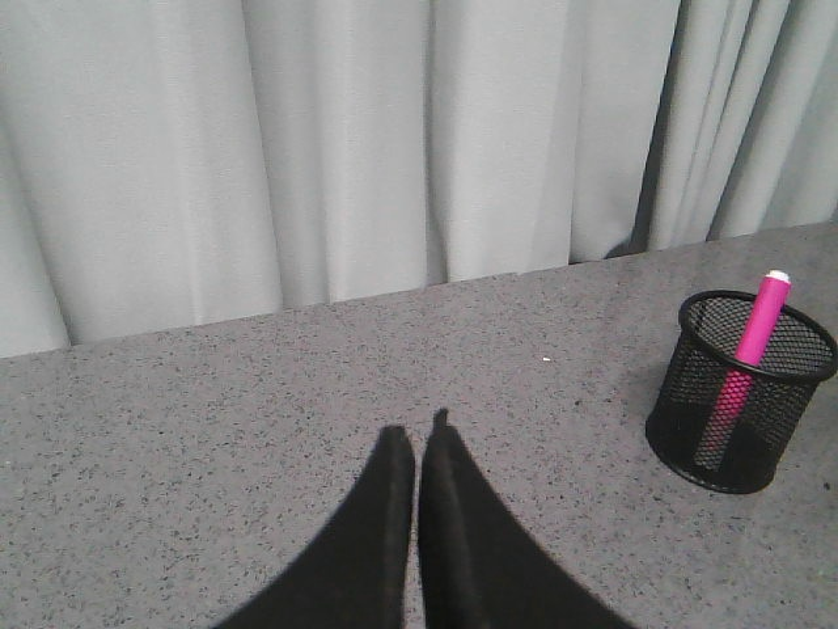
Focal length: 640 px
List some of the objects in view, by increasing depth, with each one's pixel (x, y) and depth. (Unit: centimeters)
1. pink marker: [732, 397]; 37.2 cm
2. black mesh pen holder: [722, 422]; 38.4 cm
3. white curtain: [164, 163]; 45.8 cm

